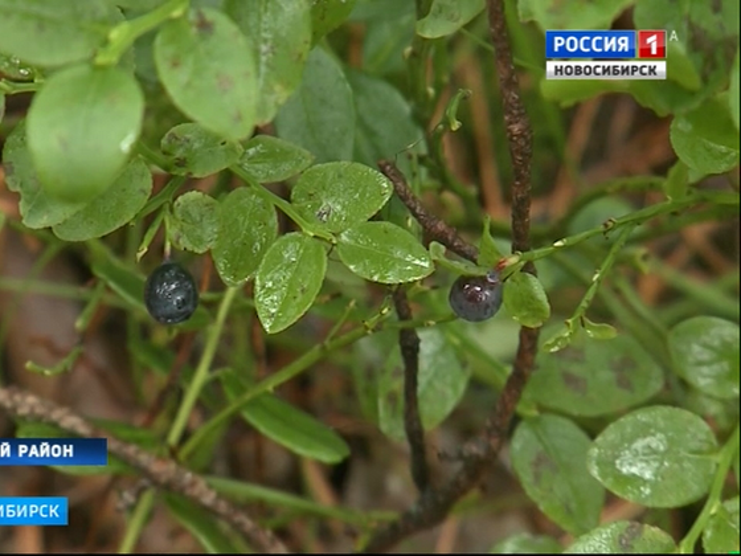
Q1. What is the true length of the thin branch located at (x=410, y=391), not its size in pixels?
A1. 3.1 centimetres

Q2. Does the green leaf located at (x=84, y=130) fit in 4 centimetres of space side to side? Reply YES or NO.
A2. YES

Q3. Estimate the camera's range to the green leaf located at (x=84, y=130).
A3. 19.3 centimetres

